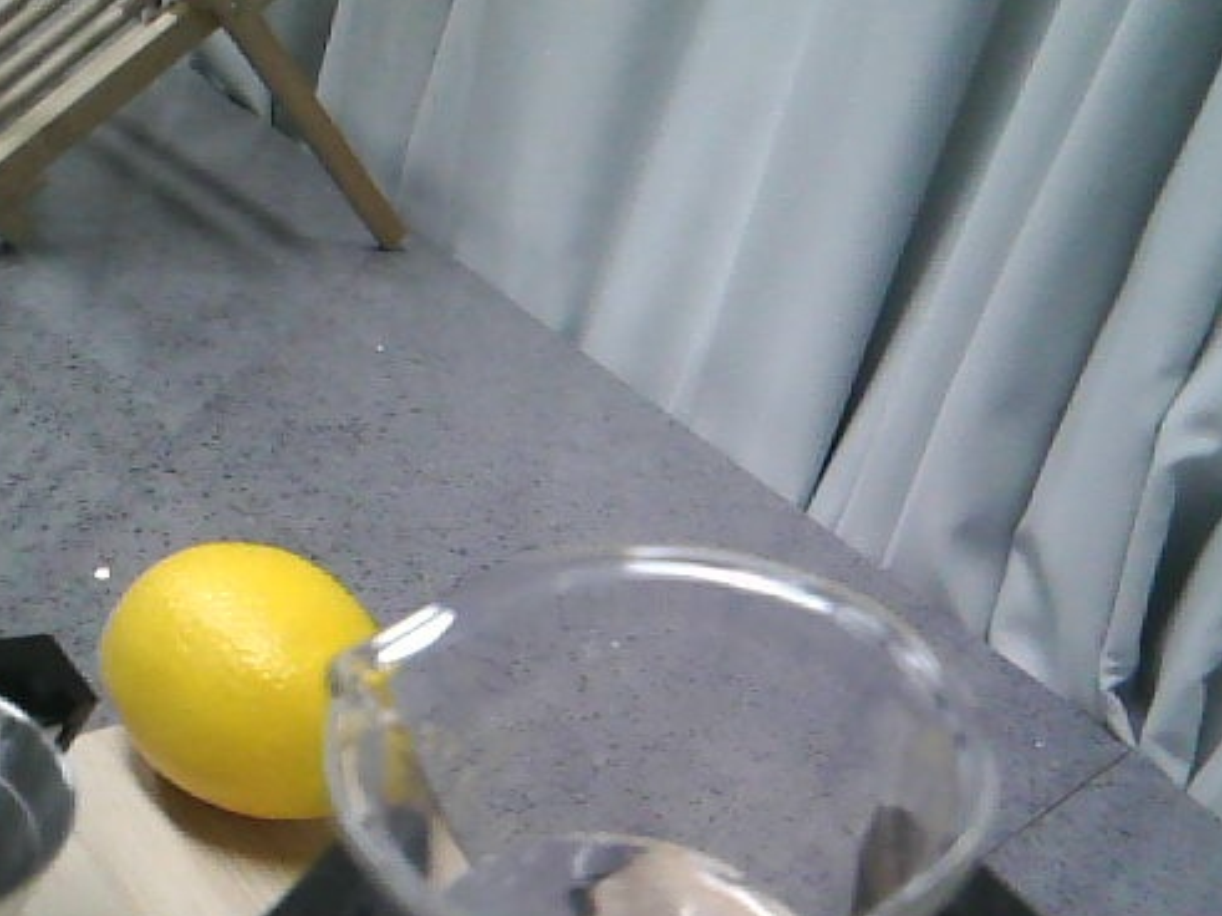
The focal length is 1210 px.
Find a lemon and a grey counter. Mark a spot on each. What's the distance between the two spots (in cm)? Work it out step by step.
Lemon: pixel (240, 673), depth: about 29.5 cm
Grey counter: pixel (352, 392), depth: about 59.9 cm
Gap across the image: about 12.2 cm
Depth gap = 59.9 - 29.5 = 30.4 cm
Total distance = sqrt(gap across the image^2 + depth gap^2) = sqrt(12.2^2 + 30.4^2) = 32.8 cm
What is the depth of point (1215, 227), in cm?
47.8
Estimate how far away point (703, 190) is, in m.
0.690
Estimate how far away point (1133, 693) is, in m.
0.558
